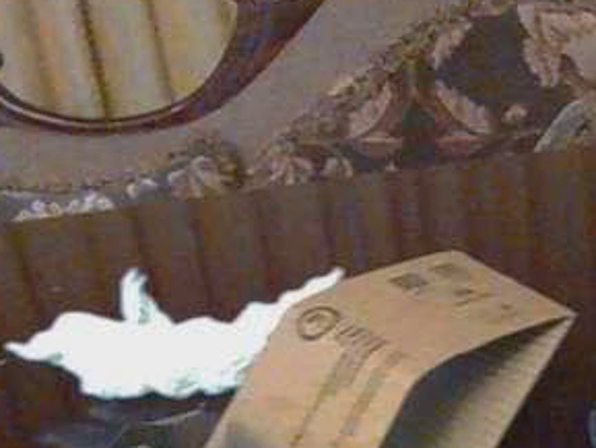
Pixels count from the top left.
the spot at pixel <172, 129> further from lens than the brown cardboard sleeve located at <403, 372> Yes.
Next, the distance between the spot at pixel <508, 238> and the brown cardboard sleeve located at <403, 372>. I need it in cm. I get 21.9 centimeters.
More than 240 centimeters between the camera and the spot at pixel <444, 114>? No.
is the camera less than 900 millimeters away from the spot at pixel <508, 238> Yes.
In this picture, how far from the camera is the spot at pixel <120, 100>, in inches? Roughly 89.9 inches from the viewpoint.
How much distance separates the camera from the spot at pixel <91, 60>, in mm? I'd say 2242 millimeters.
